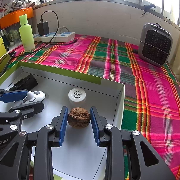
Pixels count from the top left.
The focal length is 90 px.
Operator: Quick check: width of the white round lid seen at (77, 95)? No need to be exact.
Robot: 3 cm
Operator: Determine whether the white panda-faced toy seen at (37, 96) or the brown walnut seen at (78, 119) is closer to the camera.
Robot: the brown walnut
